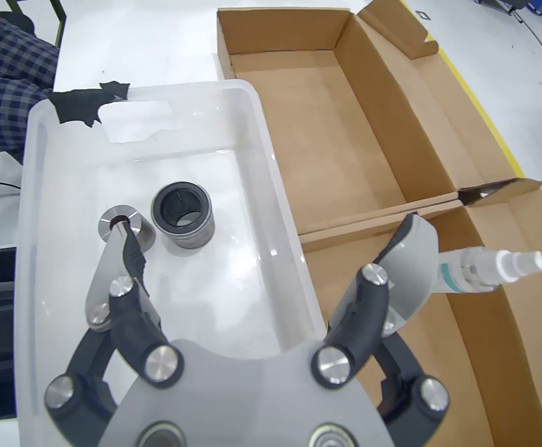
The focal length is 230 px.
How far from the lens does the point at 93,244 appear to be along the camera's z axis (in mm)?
231

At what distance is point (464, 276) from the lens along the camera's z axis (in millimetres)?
201

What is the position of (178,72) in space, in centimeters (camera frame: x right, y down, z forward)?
(-14.0, -22.5, 31.6)

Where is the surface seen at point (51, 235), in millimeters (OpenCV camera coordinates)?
(-184, 11, 175)

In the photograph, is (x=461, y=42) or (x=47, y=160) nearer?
(x=47, y=160)

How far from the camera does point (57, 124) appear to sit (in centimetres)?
18.2

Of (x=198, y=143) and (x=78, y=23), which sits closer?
(x=198, y=143)

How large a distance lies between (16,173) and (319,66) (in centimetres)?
84.0

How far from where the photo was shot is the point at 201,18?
356 millimetres

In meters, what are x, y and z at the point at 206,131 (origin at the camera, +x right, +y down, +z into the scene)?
(-0.076, -0.105, 0.253)

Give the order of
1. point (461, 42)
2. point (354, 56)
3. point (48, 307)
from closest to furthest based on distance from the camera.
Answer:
point (48, 307) → point (354, 56) → point (461, 42)

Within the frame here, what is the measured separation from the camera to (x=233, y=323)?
0.241 m

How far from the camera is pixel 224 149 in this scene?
289mm

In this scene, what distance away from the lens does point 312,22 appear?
12.86 inches

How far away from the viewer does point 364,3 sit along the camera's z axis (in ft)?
1.487

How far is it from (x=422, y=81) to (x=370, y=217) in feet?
1.223

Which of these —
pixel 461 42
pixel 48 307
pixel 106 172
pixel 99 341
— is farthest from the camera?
pixel 461 42

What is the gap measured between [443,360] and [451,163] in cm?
23.2

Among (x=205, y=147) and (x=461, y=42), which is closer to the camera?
(x=205, y=147)

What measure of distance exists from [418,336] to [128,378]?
312 millimetres

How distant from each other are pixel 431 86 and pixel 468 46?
91.75 inches

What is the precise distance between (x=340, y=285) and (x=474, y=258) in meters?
0.128

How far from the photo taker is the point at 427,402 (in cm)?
6.7
